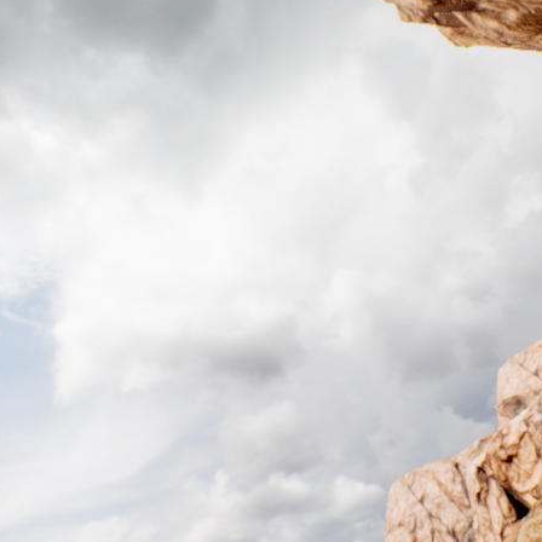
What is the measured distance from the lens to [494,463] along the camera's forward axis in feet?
214

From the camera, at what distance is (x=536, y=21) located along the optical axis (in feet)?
16.8

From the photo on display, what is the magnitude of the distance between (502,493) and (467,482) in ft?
32.1

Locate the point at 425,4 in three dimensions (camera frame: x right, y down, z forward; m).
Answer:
(2.71, -4.69, 6.25)

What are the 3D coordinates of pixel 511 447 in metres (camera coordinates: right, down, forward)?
(38.85, 27.67, 63.28)

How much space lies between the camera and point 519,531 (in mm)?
48261

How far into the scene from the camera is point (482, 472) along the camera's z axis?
71543mm

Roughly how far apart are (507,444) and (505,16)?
75.0 metres

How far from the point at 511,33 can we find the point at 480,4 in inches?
25.9

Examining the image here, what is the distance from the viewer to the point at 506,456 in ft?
209

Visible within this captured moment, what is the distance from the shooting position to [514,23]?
17.7ft

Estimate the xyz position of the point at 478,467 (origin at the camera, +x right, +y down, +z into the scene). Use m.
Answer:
(38.39, 35.34, 72.84)

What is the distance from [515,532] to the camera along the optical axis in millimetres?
52119

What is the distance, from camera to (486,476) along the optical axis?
70.5 m

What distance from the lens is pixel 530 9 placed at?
198 inches
